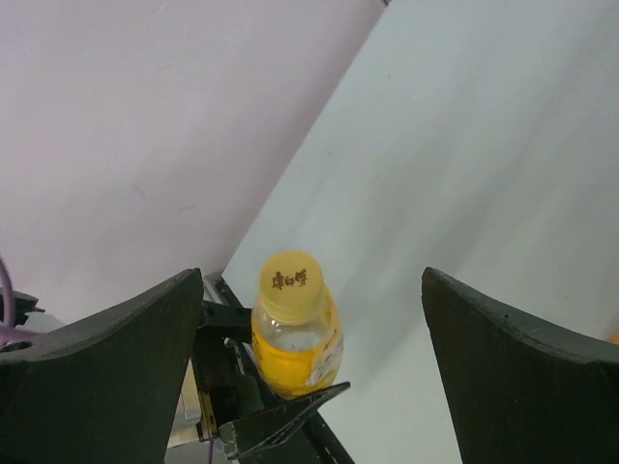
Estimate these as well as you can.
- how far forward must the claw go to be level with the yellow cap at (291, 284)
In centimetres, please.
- I'd say 0.7 centimetres.
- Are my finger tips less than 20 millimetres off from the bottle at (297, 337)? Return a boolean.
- False
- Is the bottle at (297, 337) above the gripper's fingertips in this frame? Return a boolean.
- False.
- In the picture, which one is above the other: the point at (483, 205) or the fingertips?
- The point at (483, 205) appears above the fingertips in the picture.
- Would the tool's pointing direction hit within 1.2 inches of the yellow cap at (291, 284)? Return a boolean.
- True
